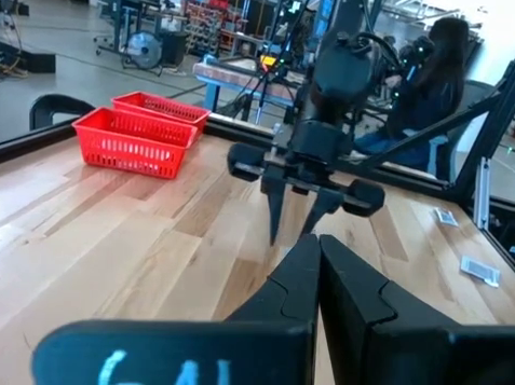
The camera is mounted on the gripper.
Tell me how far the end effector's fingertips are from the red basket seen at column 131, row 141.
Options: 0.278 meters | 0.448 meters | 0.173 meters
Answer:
0.448 meters
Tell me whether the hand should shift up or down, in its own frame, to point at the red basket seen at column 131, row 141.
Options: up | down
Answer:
down
